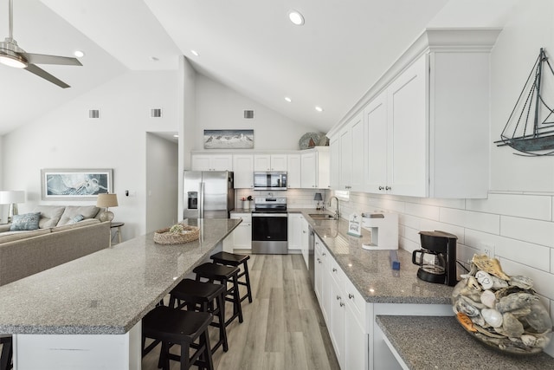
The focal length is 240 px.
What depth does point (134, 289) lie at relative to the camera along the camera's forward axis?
1.24 m

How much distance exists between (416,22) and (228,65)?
11.1ft

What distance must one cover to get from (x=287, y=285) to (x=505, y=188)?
9.40 feet

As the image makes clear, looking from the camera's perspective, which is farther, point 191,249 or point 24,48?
point 24,48

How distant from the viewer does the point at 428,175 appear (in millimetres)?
1275

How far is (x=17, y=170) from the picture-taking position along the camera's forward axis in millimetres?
5715

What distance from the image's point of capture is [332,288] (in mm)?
2068

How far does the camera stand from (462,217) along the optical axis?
4.78ft

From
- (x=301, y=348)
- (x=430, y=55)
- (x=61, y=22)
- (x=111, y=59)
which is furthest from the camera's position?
(x=111, y=59)

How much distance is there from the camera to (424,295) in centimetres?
121

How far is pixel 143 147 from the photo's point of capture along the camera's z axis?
5609mm

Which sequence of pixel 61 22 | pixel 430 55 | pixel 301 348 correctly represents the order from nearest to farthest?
1. pixel 430 55
2. pixel 301 348
3. pixel 61 22

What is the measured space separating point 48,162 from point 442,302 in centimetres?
766

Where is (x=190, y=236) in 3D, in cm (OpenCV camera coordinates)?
(-80, 48, 224)

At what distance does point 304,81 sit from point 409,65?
2.04 meters

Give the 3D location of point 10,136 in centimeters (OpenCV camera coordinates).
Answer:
(-623, -113, 572)

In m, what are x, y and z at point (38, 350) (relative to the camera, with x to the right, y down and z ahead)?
(-0.96, 0.67, 0.99)

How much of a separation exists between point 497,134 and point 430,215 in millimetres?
697

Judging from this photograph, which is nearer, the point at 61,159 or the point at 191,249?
the point at 191,249

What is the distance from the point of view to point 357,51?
218cm

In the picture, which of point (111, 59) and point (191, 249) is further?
point (111, 59)

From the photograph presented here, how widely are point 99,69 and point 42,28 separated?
1.29 m

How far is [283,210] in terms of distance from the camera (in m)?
5.18
